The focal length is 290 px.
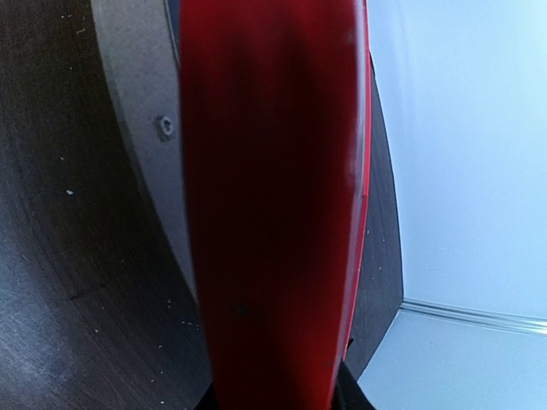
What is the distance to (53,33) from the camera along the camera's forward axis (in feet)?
0.45

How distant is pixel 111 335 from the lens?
0.19 meters

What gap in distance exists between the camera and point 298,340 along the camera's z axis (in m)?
0.05

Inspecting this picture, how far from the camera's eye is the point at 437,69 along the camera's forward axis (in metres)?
0.47

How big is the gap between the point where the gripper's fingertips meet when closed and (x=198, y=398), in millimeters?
231

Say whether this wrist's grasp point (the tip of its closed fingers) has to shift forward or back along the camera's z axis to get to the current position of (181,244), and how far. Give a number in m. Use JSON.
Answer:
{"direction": "forward", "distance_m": 0.143}

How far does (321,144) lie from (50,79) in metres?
0.21

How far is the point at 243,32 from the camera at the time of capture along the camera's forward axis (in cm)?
4.0

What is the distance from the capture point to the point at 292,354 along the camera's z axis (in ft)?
0.16

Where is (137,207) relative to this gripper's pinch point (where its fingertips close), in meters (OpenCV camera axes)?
(-0.109, -0.052, 0.112)

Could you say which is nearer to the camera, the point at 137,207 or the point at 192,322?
the point at 137,207

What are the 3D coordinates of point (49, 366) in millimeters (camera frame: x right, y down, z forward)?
(-170, 122, 145)

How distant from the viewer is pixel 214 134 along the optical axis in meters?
0.04

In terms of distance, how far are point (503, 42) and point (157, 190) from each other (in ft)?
1.96

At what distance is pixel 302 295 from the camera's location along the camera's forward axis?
4.6 centimetres

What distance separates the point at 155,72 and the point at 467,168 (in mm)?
590

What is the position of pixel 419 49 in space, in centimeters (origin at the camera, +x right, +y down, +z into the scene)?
(27.8, -30.2, 46.7)

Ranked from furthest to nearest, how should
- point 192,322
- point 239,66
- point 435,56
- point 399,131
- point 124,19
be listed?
point 399,131 → point 435,56 → point 192,322 → point 124,19 → point 239,66

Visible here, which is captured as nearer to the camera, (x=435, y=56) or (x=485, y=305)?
(x=435, y=56)

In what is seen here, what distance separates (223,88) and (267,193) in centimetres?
1.8

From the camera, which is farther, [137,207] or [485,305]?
[485,305]

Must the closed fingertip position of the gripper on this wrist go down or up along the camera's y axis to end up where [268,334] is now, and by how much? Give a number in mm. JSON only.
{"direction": "up", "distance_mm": 31}

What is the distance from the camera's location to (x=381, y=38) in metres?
0.50

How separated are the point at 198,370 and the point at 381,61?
61.2 cm

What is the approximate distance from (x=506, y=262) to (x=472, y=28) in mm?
523

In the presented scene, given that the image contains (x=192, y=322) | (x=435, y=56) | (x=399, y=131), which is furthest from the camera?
(x=399, y=131)

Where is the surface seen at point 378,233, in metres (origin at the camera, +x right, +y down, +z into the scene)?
(0.195, 0.059, 0.538)
